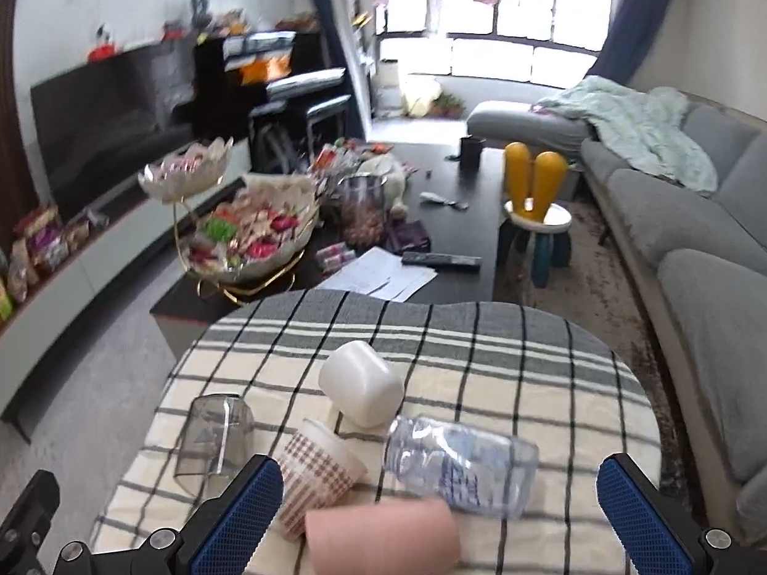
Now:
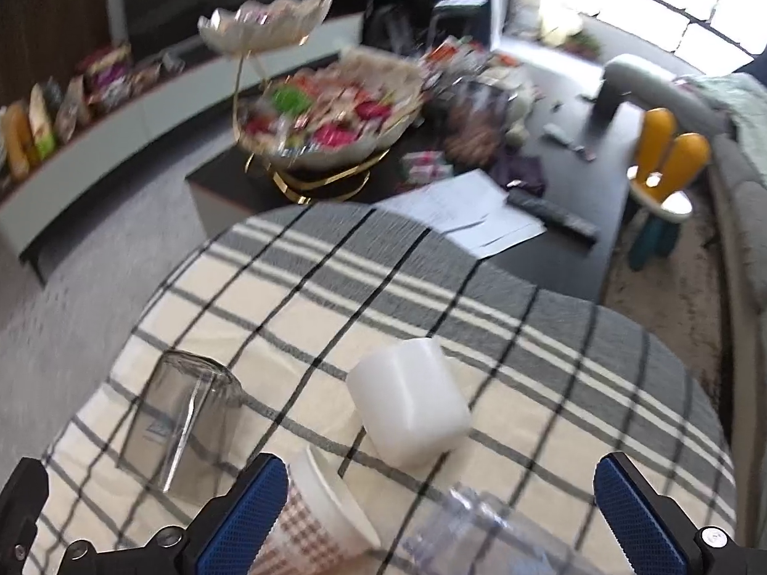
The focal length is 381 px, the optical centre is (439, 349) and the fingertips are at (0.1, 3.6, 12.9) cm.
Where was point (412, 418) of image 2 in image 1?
[365, 381]
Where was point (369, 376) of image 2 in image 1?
[332, 369]
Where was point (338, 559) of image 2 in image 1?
[344, 480]
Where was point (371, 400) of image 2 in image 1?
[337, 383]
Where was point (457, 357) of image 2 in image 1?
[388, 359]
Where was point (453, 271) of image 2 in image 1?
[371, 312]
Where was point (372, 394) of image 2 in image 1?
[337, 378]
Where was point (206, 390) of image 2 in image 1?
[227, 426]
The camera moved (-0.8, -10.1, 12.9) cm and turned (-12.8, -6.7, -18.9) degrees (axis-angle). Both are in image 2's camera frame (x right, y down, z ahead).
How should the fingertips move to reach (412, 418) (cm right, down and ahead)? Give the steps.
Match in image 1: (365, 381)
Lens distortion: small
Corrected for the turn = (365, 381) rotated by (12.8, 6.7, 18.9) degrees = (417, 279)
Shift in y = 279 − 418 = -139 px
Pixels from centre = 279 − 349 = -70 px
Depth = (focal length × move down − pixels from centre × move ahead) ÷ shift = (381 × (-10.1) − (-70) × 12.9) ÷ (-139) = (-3848.1 − (-903)) ÷ (-139) = -2945.1 ÷ (-139) = 21.2 cm
Right of the camera = (x − centre x) × depth ÷ focal length = (412 − 439) × 21.2 ÷ 381 = -1.5 cm
Down from the camera = (y − centre y) × depth ÷ focal length = (418 − 349) × 21.2 ÷ 381 = 3.8 cm
Offset = (right, down, depth) − fingertips = (-1.5, 3.8, 21.2) − (0.1, 3.6, 12.9) = (-1.6, 0.2, 8.3) cm
Would the fingertips close on that exact spot? no
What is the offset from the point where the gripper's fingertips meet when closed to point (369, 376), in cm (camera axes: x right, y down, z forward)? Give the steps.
Match in image 1: (332, 369)
Lens distortion: small
Corrected for the turn = (332, 369) rotated by (12.8, 6.7, 18.9) degrees = (390, 257)
Shift in y = 257 − 376 = -119 px
Pixels from centre = 257 − 349 = -92 px
Depth = (focal length × move down − pixels from centre × move ahead) ÷ shift = (381 × (-10.1) − (-92) × 12.9) ÷ (-119) = (-3848.1 − (-1186.8)) ÷ (-119) = -2661.3 ÷ (-119) = 22.4 cm
Right of the camera = (x − centre x) × depth ÷ focal length = (369 − 439) × 22.4 ÷ 381 = -4.1 cm
Down from the camera = (y − centre y) × depth ÷ focal length = (376 − 349) × 22.4 ÷ 381 = 1.6 cm
Offset = (right, down, depth) − fingertips = (-4.1, 1.6, 22.4) − (0.1, 3.6, 12.9) = (-4.2, -2.0, 9.5) cm
Would the fingertips close on that exact spot? no
